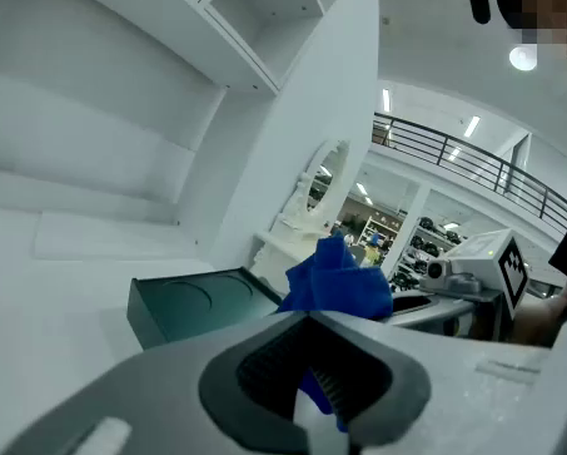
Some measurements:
Of the point at <344, 84> and the point at <441, 176>, the one nearer the lens is the point at <344, 84>.
The point at <449, 95> sits deeper in the scene than the point at <185, 235>, by 212.9 cm.
In this photo, of the point at <299, 120> and the point at <244, 99>, the one closer to the camera is the point at <244, 99>.
